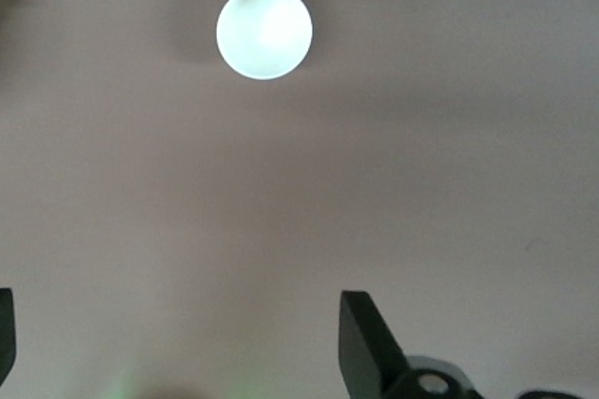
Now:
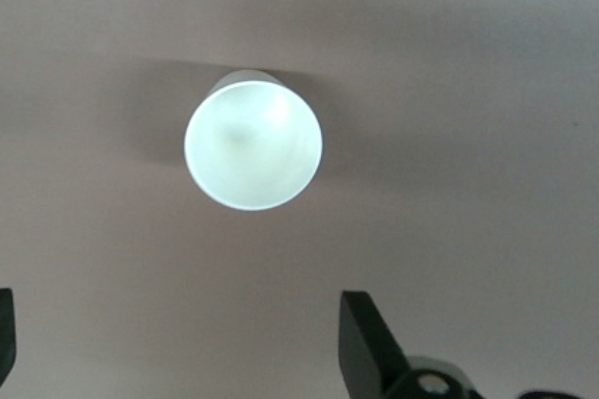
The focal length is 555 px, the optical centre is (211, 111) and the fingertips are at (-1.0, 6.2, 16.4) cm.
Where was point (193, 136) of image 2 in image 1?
[219, 26]
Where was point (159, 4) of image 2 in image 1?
out of view
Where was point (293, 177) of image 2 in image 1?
[293, 53]
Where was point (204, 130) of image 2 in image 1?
[227, 22]
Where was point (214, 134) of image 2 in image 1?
[234, 24]
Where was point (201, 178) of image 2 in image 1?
[226, 56]
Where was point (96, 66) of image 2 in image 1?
out of view
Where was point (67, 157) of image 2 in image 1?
[124, 60]
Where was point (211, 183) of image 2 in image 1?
[233, 59]
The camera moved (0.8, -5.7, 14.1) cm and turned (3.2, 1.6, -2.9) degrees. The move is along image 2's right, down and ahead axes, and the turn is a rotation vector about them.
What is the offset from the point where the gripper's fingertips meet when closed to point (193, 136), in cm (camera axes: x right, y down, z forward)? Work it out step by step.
In image 1: (219, 26)
Lens distortion: small
Without the rotation = (219, 26) rotated by (-3.2, -1.6, 2.9) degrees = (207, 58)
Shift in y = 58 − 136 = -78 px
Pixels from centre = 58 − 111 = -53 px
Depth = (focal length × move down − pixels from centre × move ahead) ÷ shift = (555 × (-5.7) − (-53) × 14.1) ÷ (-78) = (-3163.5 − (-747.3)) ÷ (-78) = -2416.2 ÷ (-78) = 31.0 cm
Right of the camera = (x − centre x) × depth ÷ focal length = (193 − 211) × 31.0 ÷ 555 = -1.0 cm
Down from the camera = (y − centre y) × depth ÷ focal length = (136 − 111) × 31.0 ÷ 555 = 1.4 cm
From the fingertips = (right, down, depth) − fingertips = (-1.0, 1.4, 31.0) − (-1.0, 6.2, 16.4) = (0.0, -4.8, 14.6) cm
If I closed now, would that point be between the fingertips? no
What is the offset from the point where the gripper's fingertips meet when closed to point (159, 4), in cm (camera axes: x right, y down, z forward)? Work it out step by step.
In image 1: out of view, so can't triangulate
Depth ≈ 37.3 cm
Right of the camera = (x − centre x) × depth ÷ focal length = (159 − 211) × 37.3 ÷ 555 = -3.5 cm
Down from the camera = (y − centre y) × depth ÷ focal length = (4 − 111) × 37.3 ÷ 555 = -7.2 cm
From the fingertips = (right, down, depth) − fingertips = (-3.5, -7.2, 37.3) − (-1.0, 6.2, 16.4) = (-2.5, -13.4, 20.9) cm
If I closed now, would that point be between the fingertips? no
